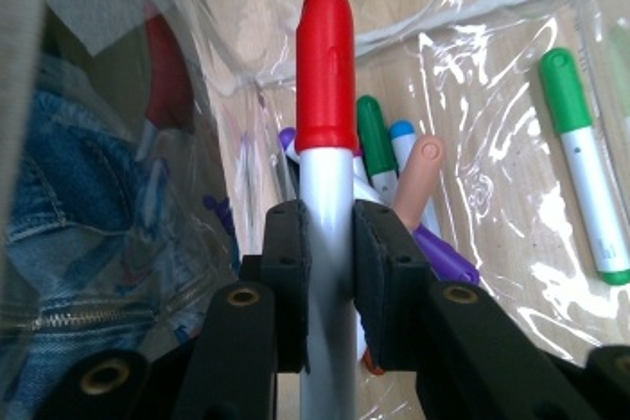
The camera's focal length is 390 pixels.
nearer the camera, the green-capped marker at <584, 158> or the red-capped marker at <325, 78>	The red-capped marker.
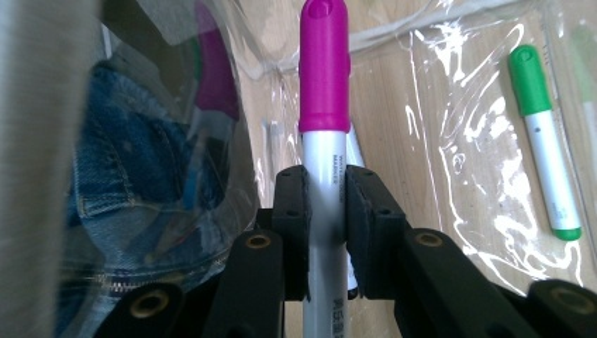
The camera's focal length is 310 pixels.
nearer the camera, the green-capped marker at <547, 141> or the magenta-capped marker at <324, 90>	The magenta-capped marker.
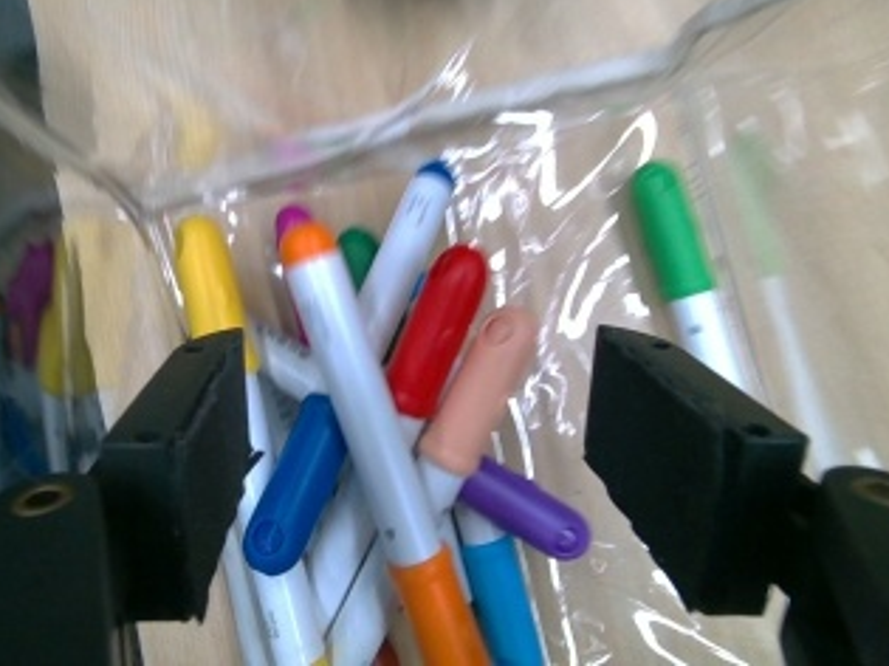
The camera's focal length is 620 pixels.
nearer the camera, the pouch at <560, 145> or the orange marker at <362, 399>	The orange marker.
